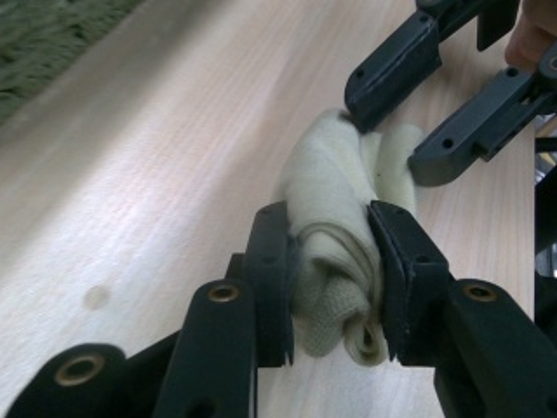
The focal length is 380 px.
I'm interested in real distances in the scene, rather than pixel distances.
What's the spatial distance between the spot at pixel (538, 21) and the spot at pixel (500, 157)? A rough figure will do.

around 66 millimeters

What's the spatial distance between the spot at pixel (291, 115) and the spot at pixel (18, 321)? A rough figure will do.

around 111 millimeters

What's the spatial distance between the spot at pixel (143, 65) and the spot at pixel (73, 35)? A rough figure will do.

around 24 millimeters

